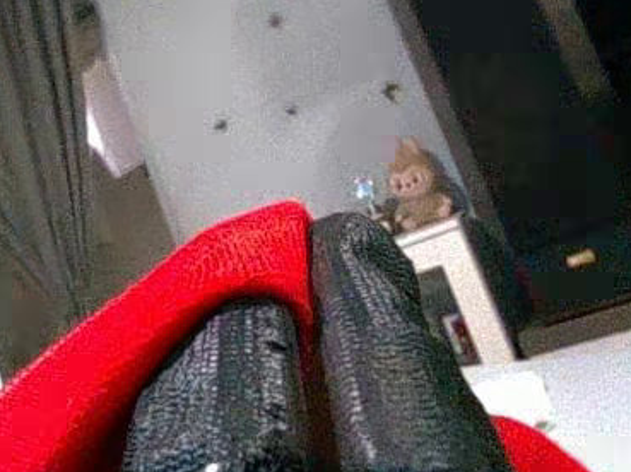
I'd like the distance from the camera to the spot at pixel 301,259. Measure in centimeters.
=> From the viewpoint of this photo, the spot at pixel 301,259 is 8 cm away.
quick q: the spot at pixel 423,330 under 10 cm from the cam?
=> yes
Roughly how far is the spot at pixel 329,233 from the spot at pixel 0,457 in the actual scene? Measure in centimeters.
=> A string stretched from the spot at pixel 329,233 to the spot at pixel 0,457 would measure 4 cm.
